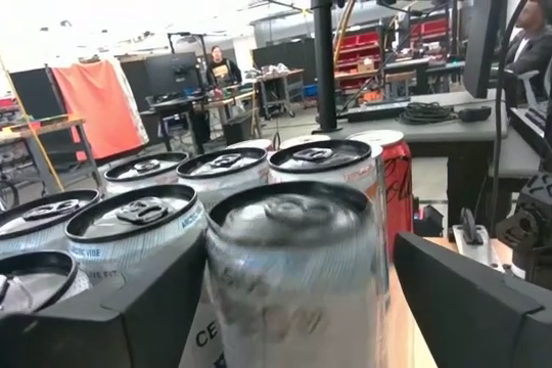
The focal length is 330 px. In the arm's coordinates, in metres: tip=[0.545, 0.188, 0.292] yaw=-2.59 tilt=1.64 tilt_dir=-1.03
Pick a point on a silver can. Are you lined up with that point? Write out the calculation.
Silver can: at (293, 276)
Going straight down, the gripper lands at: (301, 244)
Gap right in the image: about -0.004 m
Gap up in the image: about -0.024 m
Image right, in the arm's axes = (cos(yaw), sin(yaw)) = (cos(-2.59), sin(-2.59)) = (-0.852, -0.524)
Image up, in the arm's axes = (-sin(yaw), cos(yaw)) = (0.524, -0.852)
Move = gap right * image right + gap up * image up = -0.004 * (-0.852, -0.524) + (-0.024) * (0.524, -0.852) = (-0.009, 0.023) m
Target = tip + move = (0.545, 0.188) + (-0.009, 0.023) = (0.536, 0.211) m
Distance to move = sqrt((-0.009)^2 + 0.023^2) = 0.025 m
Lined up (within 0.02 m)? 0.025 >= 0.02, so no
